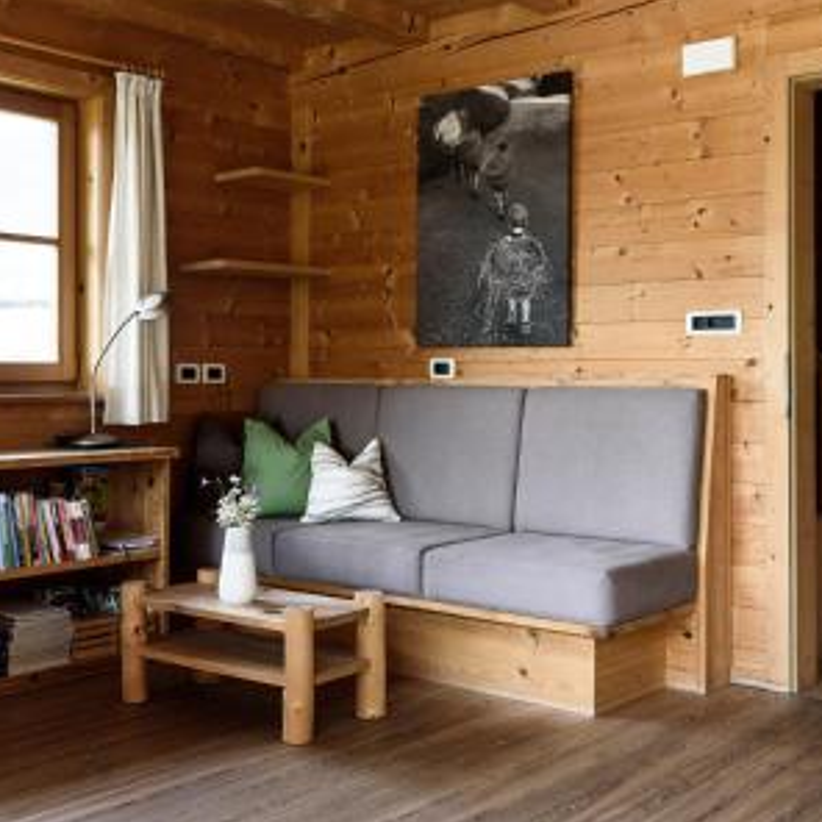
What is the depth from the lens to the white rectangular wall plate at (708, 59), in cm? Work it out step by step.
Opposite edges: (680, 61), (736, 51)
Physical span across the view ~ 19.8 cm
Span in pixels = sqrt((736 - 680)**2 + (61 - 51)**2) = 57 px
Focal length ~ 1230 px
Depth = focal length * physical span / span in pixels = 1230 * 19.8 / 57 = 427.3 cm
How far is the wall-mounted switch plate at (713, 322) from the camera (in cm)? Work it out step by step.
Opposite edges: (685, 322), (742, 322)
Physical span across the view ~ 19.7 cm
Span in pixels = 742 - 685 = 57 px
Depth = focal length * physical span / span in pixels = 1230 * 19.7 / 57 = 425.1 cm
